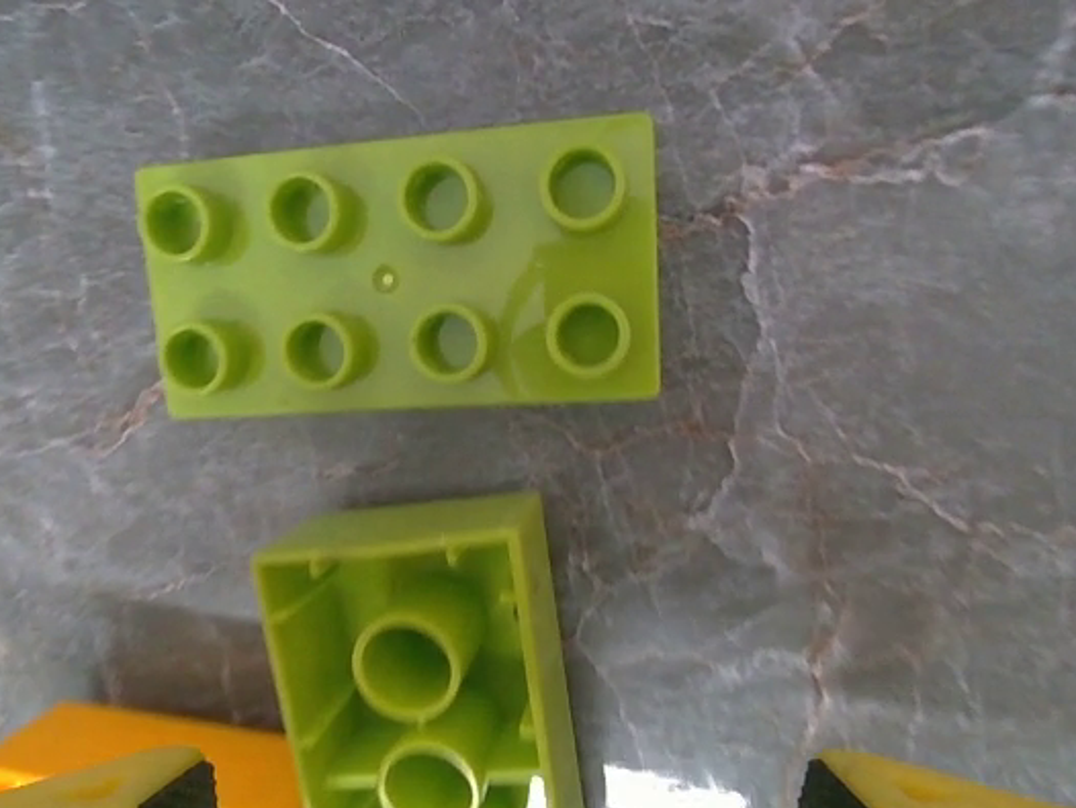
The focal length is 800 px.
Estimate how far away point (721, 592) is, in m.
0.107
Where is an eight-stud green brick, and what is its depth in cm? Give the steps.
Position in the image: (397, 264)
Edges: (148, 282), (657, 255)
Apparent size = sqrt((657 - 148)^2 + (282 - 255)^2) = 510 px
Real size ≈ 6.3 cm
Depth = focal length * real size / apparent size = 800 * 6.3 / 510 = 9.9 cm
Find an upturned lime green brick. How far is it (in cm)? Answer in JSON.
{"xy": [424, 759], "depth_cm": 10.0}
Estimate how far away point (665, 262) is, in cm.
9.9
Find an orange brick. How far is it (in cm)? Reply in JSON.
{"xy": [252, 768], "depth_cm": 10.8}
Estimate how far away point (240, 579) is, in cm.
11.9
